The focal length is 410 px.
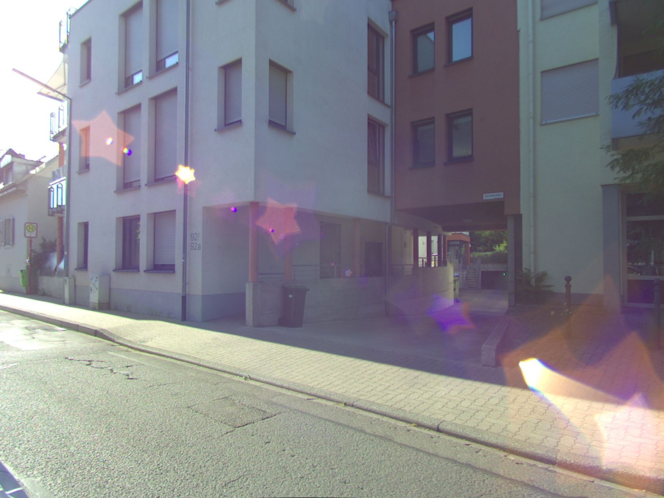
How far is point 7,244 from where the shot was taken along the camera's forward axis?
19.7m

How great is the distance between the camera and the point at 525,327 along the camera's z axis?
8.85 m

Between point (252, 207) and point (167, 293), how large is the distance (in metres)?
3.60

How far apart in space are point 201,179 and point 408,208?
6.69 metres

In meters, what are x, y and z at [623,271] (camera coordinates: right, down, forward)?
(6.36, 0.47, 9.45)

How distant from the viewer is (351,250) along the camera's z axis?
1498cm

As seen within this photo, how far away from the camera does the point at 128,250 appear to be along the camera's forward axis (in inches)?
486

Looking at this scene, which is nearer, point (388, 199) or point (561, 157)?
point (561, 157)

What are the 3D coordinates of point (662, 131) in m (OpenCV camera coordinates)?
(5.61, -1.94, 7.37)

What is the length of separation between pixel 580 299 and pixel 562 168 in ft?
10.6

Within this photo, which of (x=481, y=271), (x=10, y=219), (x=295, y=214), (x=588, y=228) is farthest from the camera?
(x=481, y=271)

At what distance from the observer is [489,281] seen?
43728mm

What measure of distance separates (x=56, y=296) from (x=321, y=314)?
38.1 ft

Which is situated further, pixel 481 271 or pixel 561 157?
pixel 481 271

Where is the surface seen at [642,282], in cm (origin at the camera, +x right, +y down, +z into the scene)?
(738, 78, 1032)

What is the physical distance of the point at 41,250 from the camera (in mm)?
17794

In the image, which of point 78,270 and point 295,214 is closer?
point 295,214

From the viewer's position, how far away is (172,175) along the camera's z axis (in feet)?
35.3

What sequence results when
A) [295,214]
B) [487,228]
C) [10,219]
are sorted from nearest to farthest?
[295,214], [487,228], [10,219]

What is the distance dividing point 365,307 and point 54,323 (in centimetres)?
873

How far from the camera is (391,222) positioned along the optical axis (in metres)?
13.7

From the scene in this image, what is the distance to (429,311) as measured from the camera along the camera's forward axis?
16994 millimetres

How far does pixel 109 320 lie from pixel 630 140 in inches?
522
